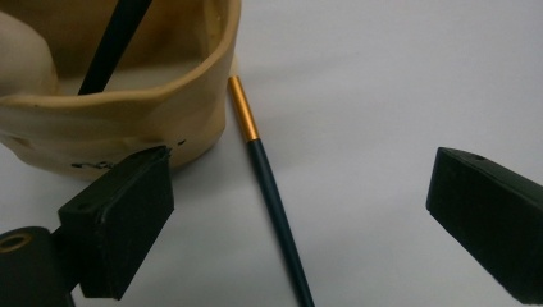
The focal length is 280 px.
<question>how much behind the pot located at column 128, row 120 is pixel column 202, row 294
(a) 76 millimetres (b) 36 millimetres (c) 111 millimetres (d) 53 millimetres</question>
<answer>(d)</answer>
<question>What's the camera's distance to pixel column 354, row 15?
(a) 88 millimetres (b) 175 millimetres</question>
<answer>(b)</answer>
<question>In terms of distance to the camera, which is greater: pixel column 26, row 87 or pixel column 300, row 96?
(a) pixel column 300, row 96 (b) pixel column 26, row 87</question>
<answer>(a)</answer>
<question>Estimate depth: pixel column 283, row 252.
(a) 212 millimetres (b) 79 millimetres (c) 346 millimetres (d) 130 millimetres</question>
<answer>(d)</answer>
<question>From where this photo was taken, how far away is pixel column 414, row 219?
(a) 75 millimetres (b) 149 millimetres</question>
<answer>(b)</answer>
